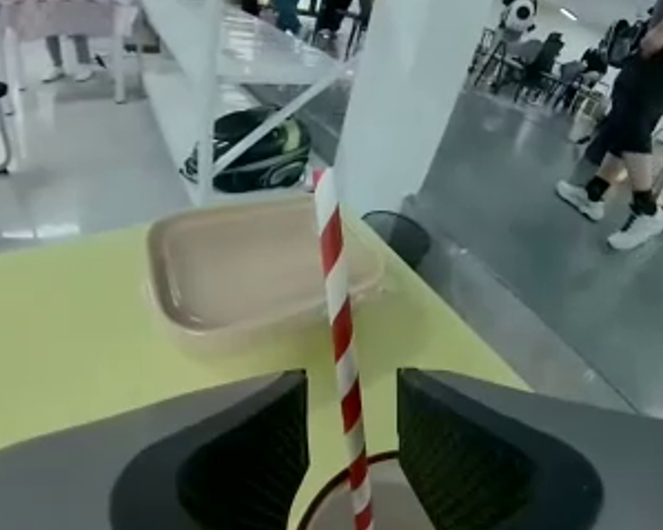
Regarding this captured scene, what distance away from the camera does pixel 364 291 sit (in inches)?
9.49

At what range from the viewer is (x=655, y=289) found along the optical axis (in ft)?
3.62

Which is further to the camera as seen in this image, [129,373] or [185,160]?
[185,160]

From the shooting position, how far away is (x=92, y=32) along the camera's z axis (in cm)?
153.6

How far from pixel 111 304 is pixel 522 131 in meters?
2.80

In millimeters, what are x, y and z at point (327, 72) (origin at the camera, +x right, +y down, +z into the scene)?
(-20, -633, 985)

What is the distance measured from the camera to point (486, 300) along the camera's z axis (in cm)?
102.0

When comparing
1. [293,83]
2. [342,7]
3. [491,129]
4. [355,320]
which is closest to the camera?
[355,320]

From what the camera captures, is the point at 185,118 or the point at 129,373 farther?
the point at 185,118

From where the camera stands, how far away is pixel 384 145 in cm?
93.5

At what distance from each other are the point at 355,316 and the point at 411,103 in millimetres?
779

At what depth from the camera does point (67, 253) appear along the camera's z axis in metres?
0.25

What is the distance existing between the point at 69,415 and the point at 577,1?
23.010 ft

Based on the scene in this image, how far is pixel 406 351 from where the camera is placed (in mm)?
265

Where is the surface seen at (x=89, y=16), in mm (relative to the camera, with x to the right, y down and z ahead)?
(-1486, -1403, 1418)

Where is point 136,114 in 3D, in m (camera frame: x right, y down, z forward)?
(-1.266, -0.918, 1.839)

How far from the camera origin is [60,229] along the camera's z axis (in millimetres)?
1132

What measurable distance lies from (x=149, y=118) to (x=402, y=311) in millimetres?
2156

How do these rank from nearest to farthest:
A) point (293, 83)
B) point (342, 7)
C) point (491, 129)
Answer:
1. point (293, 83)
2. point (491, 129)
3. point (342, 7)

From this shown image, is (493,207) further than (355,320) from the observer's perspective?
Yes

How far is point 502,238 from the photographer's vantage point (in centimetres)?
112.9

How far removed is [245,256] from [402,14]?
0.81 m

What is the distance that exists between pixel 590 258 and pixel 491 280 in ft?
1.95
